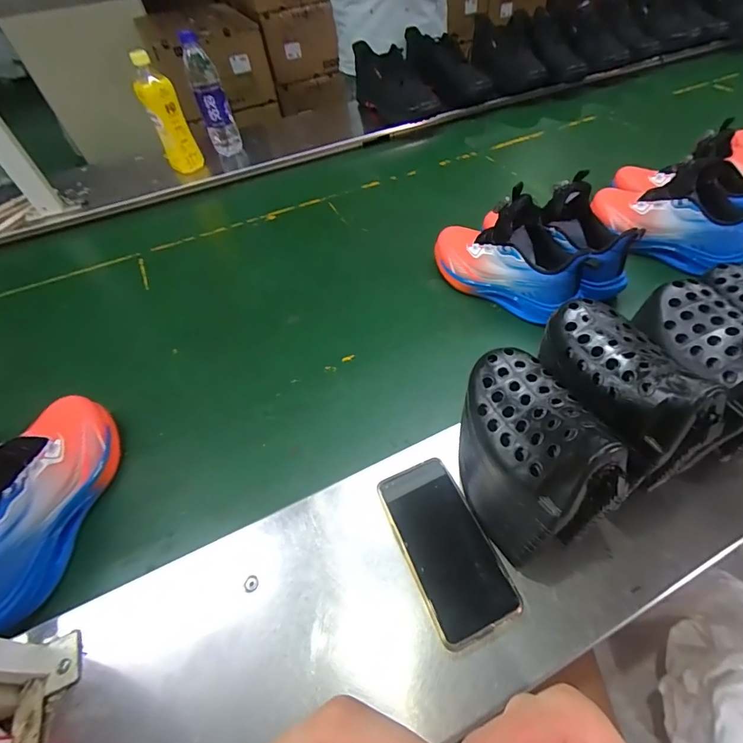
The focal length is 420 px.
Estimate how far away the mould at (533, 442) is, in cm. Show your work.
Opposite edges: (475, 362), (616, 503)
Physical size parallel to the image plane ≈ 16.7 cm
Size in pixels = √((616 − 475)² + (503 − 362)²) = 199 px
Distance = focal length × physical size / size in pixels = 420 × 16.7 / 199 = 35.2 cm
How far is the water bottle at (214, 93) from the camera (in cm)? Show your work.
Opposite edges: (185, 30), (232, 157)
Physical size parallel to the image plane ≈ 31.9 cm
Size in pixels = √((232 − 185)² + (157 − 30)²) = 135 px
Distance = focal length × physical size / size in pixels = 420 × 31.9 / 135 = 99.2 cm
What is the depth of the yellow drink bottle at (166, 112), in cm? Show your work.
Opposite edges: (134, 49), (194, 173)
Physical size parallel to the image plane ≈ 30.9 cm
Size in pixels = √((194 − 134)² + (173 − 49)²) = 138 px
Distance = focal length × physical size / size in pixels = 420 × 30.9 / 138 = 94.0 cm
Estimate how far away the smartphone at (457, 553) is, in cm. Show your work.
Opposite edges: (407, 470), (487, 630)
Physical size parallel to the image plane ≈ 16.7 cm
Size in pixels = √((487 − 407)² + (630 − 470)²) = 179 px
Distance = focal length × physical size / size in pixels = 420 × 16.7 / 179 = 39.2 cm
